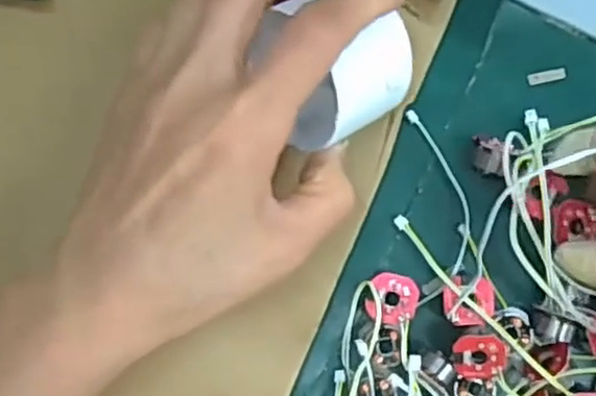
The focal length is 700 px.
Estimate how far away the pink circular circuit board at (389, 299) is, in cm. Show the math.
Endpoints: (365, 299), (419, 299)
Actual span ≈ 2.1 cm
Span in pixels = 419 − 365 = 54 px
Depth = focal length × actual span ÷ span in pixels = 700 × 2.1 ÷ 54 = 27.2 cm
